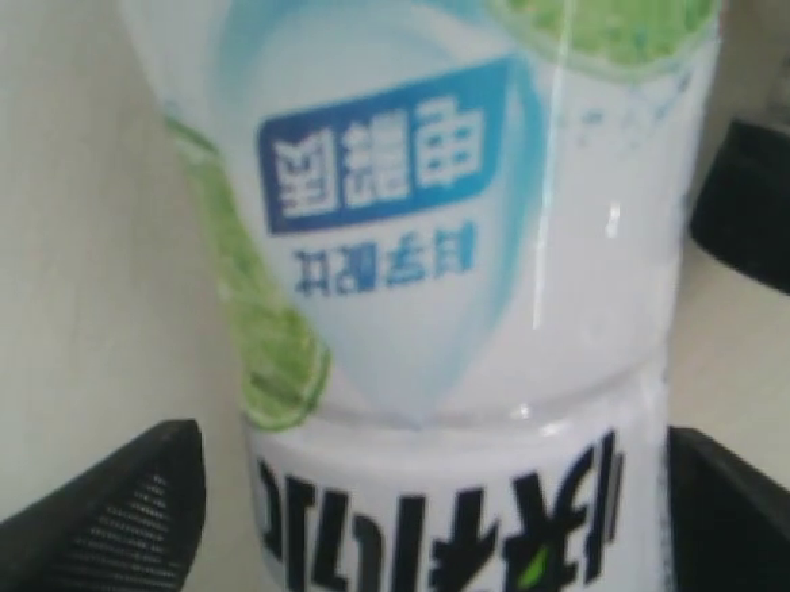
Give the depth of the white-labelled bottle at (447,338) relative to the camera. Round it. Don't guess: give 'absent' if it isn't shown.
6cm
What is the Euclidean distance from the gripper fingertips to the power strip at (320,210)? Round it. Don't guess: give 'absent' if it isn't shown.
absent
